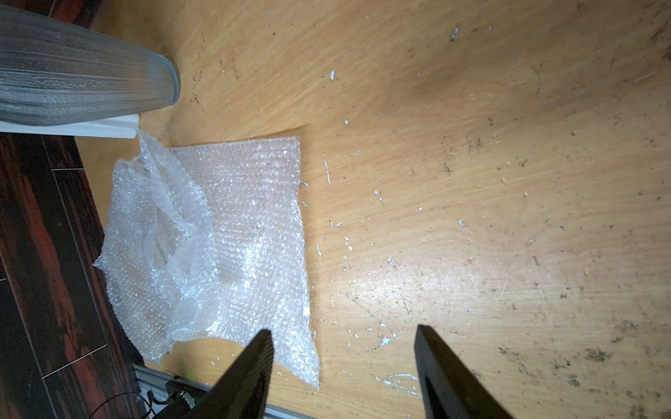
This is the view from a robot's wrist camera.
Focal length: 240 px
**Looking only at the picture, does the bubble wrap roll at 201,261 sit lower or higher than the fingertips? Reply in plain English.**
The bubble wrap roll at 201,261 is higher in the picture.

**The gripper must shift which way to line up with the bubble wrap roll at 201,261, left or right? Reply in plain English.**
Left for the bubble wrap roll at 201,261.

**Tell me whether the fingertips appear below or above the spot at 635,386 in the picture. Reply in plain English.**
In the picture, the fingertips are above the spot at 635,386.

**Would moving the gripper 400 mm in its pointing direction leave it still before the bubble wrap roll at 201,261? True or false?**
false

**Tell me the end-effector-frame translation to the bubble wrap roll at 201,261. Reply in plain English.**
It's 221 mm left, 151 mm down and 237 mm forward.

